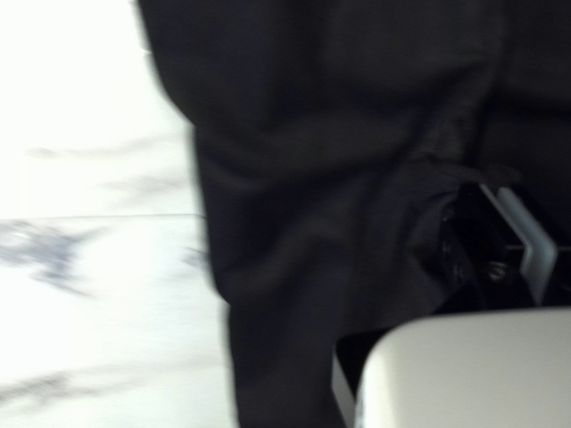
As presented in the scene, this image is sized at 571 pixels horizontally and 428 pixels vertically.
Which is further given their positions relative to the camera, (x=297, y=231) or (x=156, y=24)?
(x=297, y=231)

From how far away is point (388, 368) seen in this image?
2.86 inches

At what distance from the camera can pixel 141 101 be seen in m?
0.23

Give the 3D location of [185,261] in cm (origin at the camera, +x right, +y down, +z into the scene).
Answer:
(-5.9, 2.8, 27.5)

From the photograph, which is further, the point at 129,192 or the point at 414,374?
the point at 129,192

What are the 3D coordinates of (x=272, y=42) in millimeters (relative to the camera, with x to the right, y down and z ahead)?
(-5, -73, 195)

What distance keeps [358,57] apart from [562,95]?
9.9 centimetres

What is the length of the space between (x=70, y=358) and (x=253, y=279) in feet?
0.50

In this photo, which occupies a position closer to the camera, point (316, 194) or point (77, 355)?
point (316, 194)

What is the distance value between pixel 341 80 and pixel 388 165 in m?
0.05

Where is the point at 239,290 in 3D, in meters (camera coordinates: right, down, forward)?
(-0.026, 0.044, 0.263)

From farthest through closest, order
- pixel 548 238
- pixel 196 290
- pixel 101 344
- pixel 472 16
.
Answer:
pixel 101 344 > pixel 196 290 > pixel 472 16 > pixel 548 238

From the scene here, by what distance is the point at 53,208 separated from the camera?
0.852ft

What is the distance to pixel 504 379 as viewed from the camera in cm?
6.8

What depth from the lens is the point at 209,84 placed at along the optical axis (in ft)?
0.68

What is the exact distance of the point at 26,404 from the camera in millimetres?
342

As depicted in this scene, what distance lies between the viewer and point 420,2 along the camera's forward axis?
19.5 cm

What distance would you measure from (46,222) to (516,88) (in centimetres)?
25.6

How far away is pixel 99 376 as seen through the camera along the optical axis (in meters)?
0.33

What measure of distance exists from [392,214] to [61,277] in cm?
20.0

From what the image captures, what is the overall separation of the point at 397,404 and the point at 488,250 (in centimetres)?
7.3

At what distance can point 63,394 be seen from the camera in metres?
0.34

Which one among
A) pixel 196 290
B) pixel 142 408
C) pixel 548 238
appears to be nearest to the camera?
pixel 548 238
